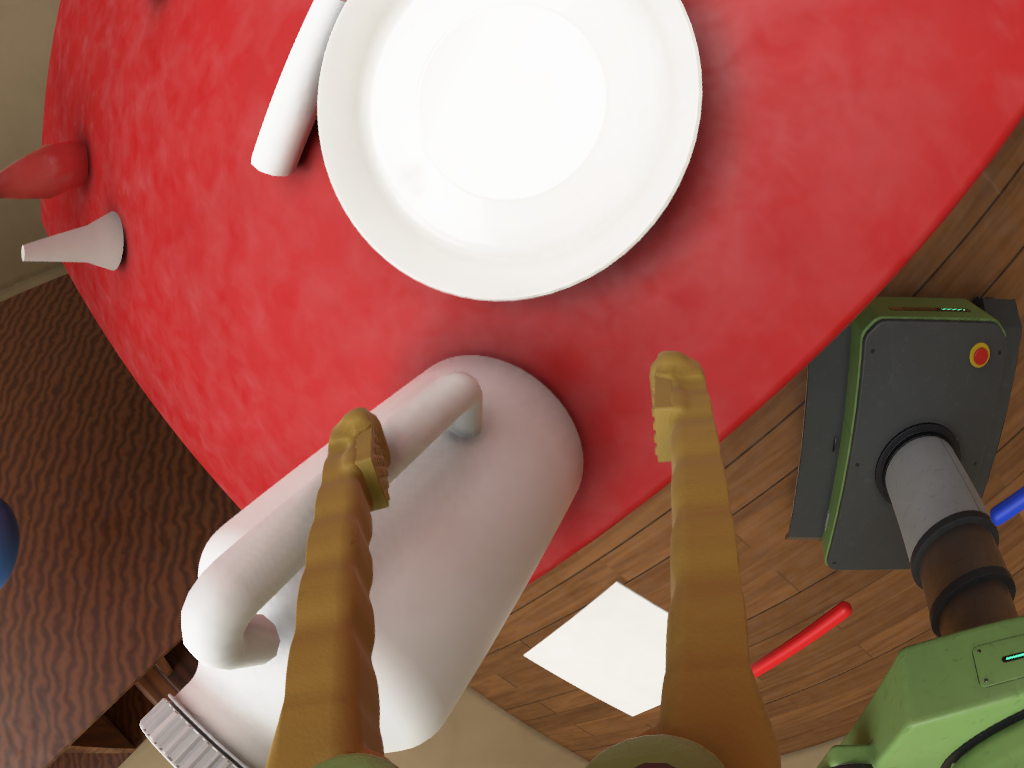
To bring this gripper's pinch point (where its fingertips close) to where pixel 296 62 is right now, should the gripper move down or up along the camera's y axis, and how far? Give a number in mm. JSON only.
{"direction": "up", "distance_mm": 256}

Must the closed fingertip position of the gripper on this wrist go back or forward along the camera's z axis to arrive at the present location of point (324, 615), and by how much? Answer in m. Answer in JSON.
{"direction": "back", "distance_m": 0.095}

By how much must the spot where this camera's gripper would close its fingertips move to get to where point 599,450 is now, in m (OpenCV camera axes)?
(0.068, 0.043, 0.204)

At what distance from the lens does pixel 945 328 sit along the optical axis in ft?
1.973

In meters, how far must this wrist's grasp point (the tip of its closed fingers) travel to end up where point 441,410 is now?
0.056

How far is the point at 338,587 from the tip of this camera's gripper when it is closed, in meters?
0.100

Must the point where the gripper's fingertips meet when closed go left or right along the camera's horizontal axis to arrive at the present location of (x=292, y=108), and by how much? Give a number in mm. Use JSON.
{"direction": "left", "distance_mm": 176}

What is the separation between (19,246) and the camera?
1962 mm

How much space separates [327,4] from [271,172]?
151 mm

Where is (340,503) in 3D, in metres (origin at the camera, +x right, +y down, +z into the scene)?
(-0.044, 0.031, 0.117)

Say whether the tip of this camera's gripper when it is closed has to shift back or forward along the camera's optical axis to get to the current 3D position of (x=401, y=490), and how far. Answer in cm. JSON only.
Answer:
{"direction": "forward", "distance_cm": 6.8}

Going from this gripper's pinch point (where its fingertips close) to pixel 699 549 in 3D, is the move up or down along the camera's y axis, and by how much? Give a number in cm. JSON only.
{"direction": "down", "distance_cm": 1.9}

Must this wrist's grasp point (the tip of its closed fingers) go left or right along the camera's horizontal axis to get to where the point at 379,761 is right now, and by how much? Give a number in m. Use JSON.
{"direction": "left", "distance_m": 0.018}

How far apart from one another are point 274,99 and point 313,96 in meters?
0.034

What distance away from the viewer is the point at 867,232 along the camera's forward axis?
0.752 feet

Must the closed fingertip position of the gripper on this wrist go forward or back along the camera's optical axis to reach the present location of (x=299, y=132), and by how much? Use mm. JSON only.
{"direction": "forward", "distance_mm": 163}

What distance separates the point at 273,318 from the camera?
48.0cm

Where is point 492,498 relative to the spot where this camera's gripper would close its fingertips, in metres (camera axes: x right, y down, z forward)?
(-0.012, 0.056, 0.097)

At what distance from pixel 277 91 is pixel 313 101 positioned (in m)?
0.032

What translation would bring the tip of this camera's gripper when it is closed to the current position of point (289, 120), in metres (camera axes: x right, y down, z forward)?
(-0.181, -0.222, 0.148)
